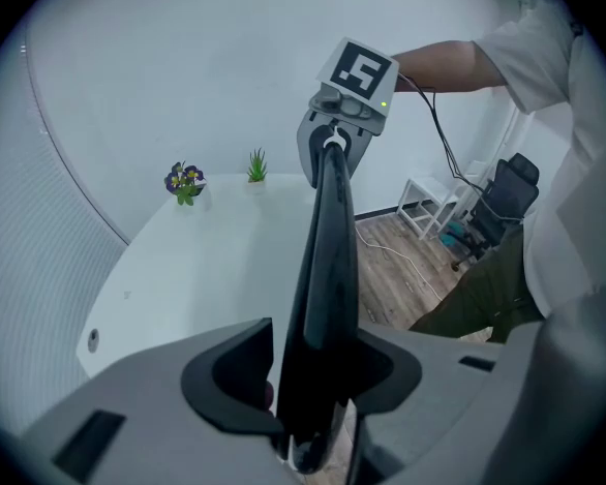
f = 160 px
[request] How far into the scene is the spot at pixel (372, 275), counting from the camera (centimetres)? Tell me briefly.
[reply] The depth is 112.6 centimeters.
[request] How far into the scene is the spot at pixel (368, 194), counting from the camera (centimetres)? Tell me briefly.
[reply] The depth is 127.5 centimeters.
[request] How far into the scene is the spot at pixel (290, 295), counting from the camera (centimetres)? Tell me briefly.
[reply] The depth is 26.6 centimeters.
